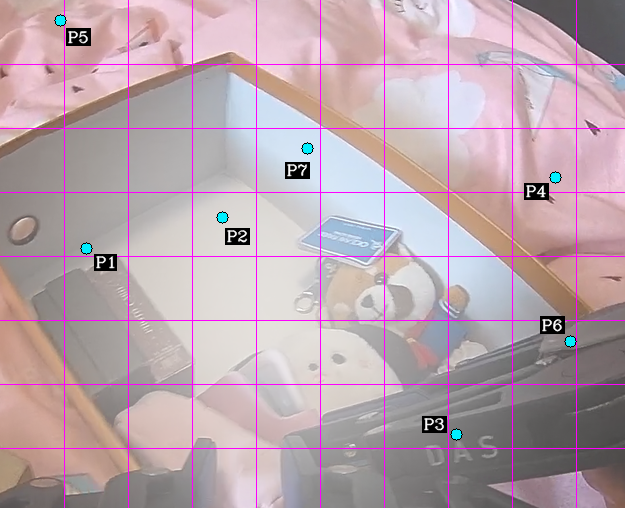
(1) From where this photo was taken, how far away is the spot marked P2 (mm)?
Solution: 396
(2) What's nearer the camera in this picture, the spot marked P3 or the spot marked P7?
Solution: spot marked P3
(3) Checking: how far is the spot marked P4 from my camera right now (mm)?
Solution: 364
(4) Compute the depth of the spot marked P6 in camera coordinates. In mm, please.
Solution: 141
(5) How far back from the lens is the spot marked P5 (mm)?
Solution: 556
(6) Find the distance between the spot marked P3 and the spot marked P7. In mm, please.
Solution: 267
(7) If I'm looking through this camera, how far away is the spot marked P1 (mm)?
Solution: 353
